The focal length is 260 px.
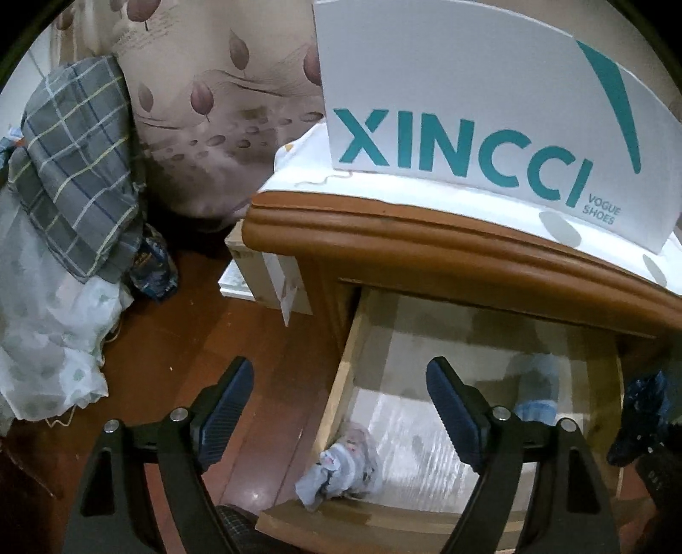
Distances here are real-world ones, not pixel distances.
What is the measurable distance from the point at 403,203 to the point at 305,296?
1.621ft

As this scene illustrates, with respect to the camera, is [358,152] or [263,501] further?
[263,501]

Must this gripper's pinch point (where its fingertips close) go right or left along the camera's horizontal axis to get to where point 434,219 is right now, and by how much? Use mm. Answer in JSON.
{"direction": "right", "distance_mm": 47}

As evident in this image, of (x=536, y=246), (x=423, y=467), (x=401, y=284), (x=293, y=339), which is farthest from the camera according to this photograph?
(x=293, y=339)

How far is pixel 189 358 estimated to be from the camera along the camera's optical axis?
2.028 feet

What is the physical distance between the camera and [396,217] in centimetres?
12.5

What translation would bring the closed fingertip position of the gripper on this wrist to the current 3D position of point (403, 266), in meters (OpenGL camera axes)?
(0.033, 0.047, -0.001)

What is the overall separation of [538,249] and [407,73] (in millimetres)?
114

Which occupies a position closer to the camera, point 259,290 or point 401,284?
point 401,284

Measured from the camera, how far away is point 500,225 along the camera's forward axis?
0.375ft

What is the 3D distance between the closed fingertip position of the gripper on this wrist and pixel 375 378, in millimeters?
182

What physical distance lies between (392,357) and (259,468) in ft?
1.29

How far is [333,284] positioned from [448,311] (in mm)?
197

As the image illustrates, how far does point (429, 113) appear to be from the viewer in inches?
4.44

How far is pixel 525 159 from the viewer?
0.11 m

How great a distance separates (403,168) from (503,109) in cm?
7.3

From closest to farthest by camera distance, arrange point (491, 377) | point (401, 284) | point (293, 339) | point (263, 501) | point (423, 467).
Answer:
point (401, 284) < point (423, 467) < point (491, 377) < point (263, 501) < point (293, 339)

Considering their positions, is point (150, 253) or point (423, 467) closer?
point (423, 467)

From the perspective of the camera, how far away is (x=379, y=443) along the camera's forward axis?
0.25 meters

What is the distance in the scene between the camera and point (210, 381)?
573mm

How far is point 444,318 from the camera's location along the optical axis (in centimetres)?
33.2

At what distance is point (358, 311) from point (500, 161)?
0.654ft

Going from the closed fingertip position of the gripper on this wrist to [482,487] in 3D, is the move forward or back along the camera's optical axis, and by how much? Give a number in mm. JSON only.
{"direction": "back", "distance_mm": 88}

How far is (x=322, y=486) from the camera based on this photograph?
0.16m

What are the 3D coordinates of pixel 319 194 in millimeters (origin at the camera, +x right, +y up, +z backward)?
(-11, 53, -141)

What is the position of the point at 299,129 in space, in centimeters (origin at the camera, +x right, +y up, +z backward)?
(-8.1, 32.2, -45.3)

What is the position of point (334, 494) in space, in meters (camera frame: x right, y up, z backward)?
(-0.005, -0.179, -0.178)
